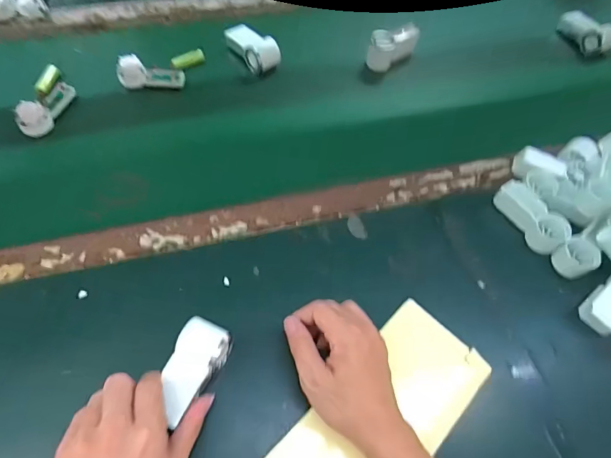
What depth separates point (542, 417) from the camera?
0.412 meters

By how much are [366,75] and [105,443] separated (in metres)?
0.608

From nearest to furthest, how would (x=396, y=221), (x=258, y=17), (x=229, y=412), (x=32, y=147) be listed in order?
(x=229, y=412)
(x=396, y=221)
(x=32, y=147)
(x=258, y=17)

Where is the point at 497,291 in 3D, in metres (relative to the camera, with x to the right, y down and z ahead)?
(0.218, 0.071, 0.475)

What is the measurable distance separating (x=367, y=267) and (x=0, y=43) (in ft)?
2.301

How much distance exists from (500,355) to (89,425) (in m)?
0.395

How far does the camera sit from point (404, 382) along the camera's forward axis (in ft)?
1.414

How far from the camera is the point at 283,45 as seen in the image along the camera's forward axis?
696mm

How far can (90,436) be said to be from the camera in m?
0.315

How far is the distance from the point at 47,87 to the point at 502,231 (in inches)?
25.55

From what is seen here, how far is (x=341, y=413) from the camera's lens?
1.162 ft

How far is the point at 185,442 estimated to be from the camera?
36.1cm

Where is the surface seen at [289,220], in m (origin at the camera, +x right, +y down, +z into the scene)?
(-0.020, -0.010, 0.505)

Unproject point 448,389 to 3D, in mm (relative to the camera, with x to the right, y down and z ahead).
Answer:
(144, 161, 421)

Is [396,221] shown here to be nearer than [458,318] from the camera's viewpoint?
No

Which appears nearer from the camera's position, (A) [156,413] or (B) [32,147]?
(A) [156,413]

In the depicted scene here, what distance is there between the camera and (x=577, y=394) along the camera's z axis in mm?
425

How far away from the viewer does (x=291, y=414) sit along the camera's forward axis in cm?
39.6

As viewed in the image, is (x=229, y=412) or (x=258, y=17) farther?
(x=258, y=17)

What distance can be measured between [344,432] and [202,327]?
158 millimetres

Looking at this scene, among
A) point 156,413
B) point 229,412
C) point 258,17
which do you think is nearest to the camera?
point 156,413

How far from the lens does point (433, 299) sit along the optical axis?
0.466 metres

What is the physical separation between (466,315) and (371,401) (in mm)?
173
